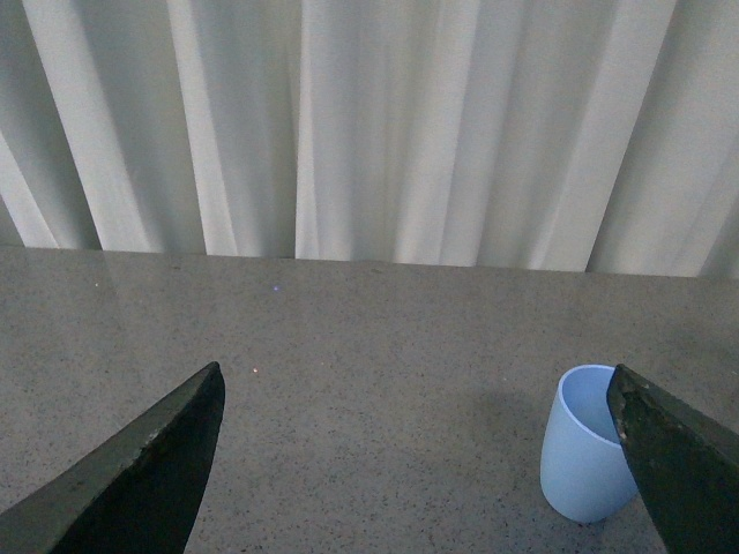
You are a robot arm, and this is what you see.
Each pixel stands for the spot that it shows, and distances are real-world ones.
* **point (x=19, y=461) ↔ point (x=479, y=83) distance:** 58 centimeters
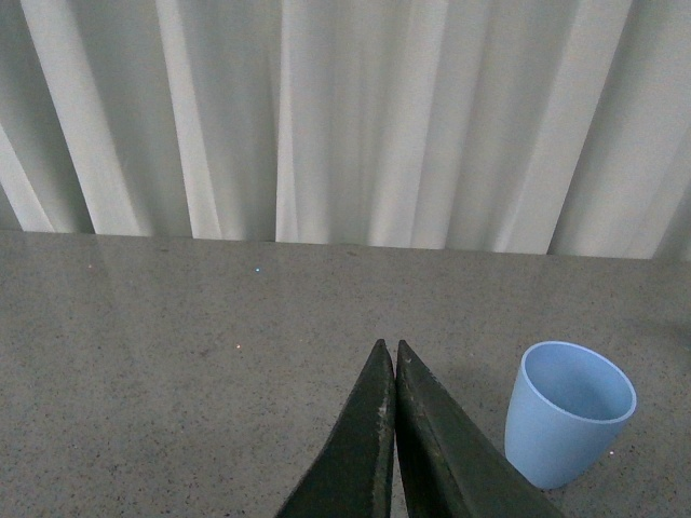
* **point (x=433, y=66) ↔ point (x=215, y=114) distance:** 28 centimeters
